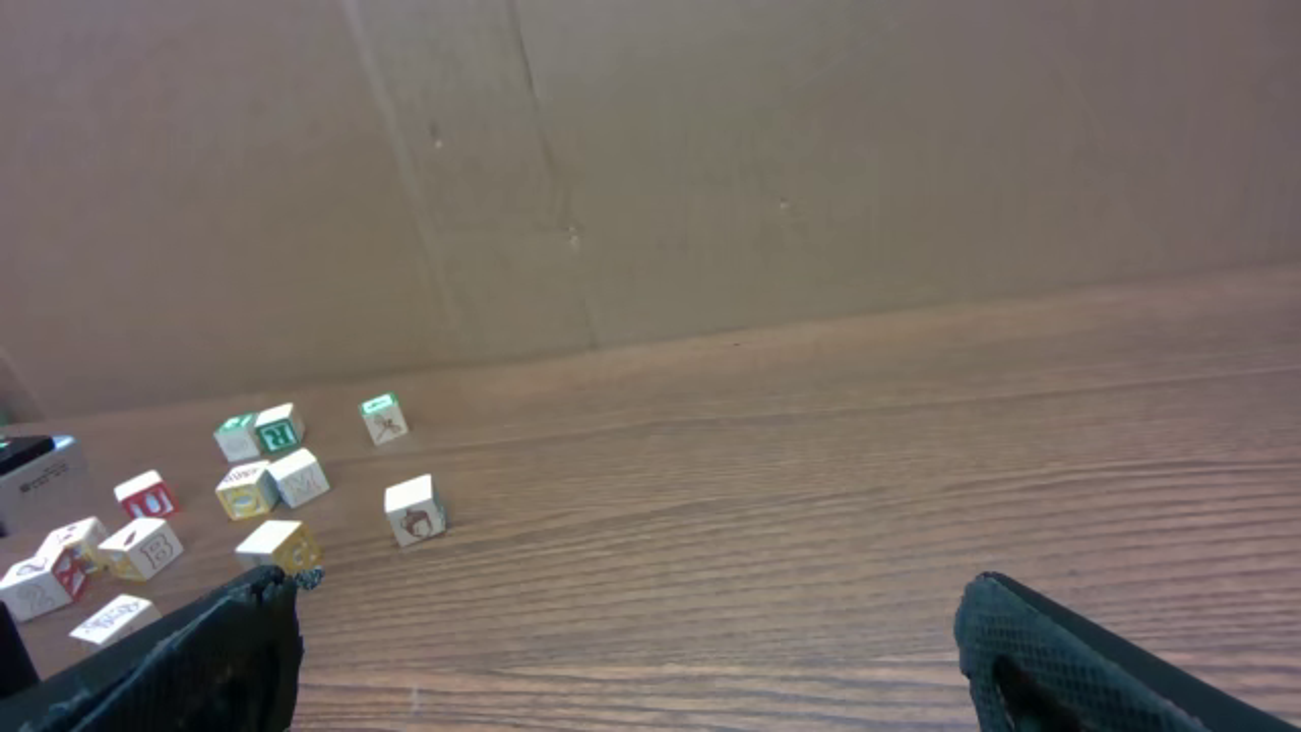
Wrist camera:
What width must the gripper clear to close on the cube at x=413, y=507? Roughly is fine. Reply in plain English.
About 3 centimeters across.
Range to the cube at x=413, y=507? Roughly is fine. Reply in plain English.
42 centimeters.
